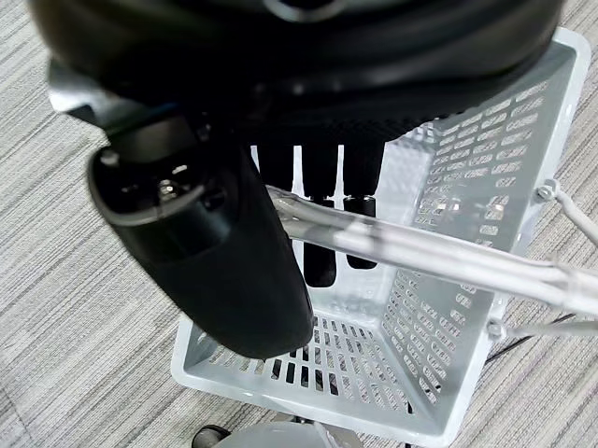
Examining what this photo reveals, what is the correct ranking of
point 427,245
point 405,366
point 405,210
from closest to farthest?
1. point 427,245
2. point 405,366
3. point 405,210

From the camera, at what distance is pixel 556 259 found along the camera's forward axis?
603 millimetres

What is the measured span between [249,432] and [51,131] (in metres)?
0.94

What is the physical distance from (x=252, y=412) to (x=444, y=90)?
66.5cm

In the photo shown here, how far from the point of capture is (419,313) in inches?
13.03

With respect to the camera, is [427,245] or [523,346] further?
[523,346]

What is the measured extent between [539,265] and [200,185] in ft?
0.44

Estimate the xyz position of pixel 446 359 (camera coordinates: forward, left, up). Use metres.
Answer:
(0.268, -0.140, -0.121)

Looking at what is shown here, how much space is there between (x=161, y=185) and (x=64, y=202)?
0.88m

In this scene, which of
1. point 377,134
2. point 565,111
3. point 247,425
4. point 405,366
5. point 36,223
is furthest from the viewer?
point 36,223

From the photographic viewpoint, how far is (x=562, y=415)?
1.776 feet

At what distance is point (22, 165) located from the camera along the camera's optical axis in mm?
754

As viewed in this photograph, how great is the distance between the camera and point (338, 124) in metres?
0.07

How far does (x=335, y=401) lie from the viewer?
263mm

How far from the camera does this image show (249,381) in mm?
256

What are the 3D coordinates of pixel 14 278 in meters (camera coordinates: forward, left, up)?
(0.679, 0.688, -0.112)

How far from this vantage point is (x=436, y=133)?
428 millimetres

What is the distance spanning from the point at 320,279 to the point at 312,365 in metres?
0.20

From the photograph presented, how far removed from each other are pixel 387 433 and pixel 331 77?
0.969ft

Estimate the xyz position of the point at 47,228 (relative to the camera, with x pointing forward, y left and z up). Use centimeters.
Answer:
(70.6, 62.9, 1.1)

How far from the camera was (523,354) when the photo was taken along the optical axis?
1.875ft

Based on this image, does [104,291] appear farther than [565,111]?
Yes

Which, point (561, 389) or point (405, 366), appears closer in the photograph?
point (405, 366)
